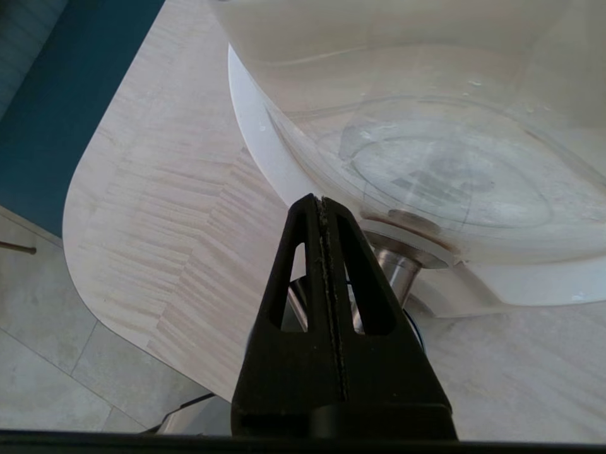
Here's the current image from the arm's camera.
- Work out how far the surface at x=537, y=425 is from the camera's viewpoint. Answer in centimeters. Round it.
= 31
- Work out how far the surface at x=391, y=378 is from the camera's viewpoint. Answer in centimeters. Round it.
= 7
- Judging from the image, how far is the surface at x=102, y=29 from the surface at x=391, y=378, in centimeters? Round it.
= 103
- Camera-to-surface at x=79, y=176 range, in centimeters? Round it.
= 46
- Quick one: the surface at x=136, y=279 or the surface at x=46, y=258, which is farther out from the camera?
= surface at x=46, y=258
